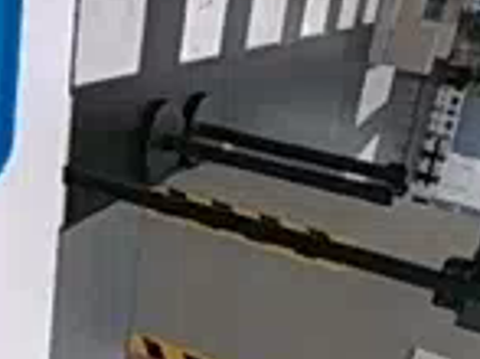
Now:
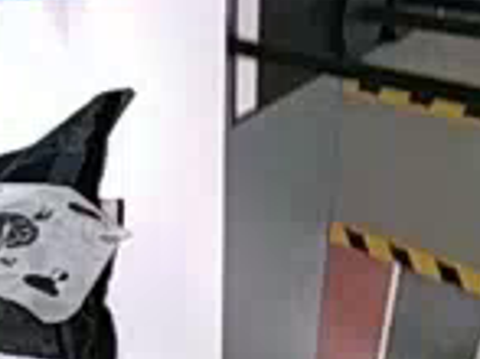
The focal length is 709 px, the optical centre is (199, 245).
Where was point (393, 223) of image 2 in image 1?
[188, 335]
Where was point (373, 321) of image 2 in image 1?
out of view
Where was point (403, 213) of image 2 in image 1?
[197, 326]
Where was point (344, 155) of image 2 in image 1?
[143, 270]
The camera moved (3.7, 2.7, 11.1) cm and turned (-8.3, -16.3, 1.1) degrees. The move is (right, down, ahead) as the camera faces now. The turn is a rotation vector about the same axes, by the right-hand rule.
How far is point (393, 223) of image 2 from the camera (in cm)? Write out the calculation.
Same point in image 1: (188, 335)
Lens distortion: small
Without the rotation = (188, 335) rotated by (8.3, 16.3, -1.1) degrees = (395, 231)
Disparity in y = 231 - 223 = 8 px, too small to triangulate
Depth ≈ 263.2 cm
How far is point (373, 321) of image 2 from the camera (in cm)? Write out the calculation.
Same point in image 1: out of view, so can't triangulate
Depth ≈ 376.4 cm
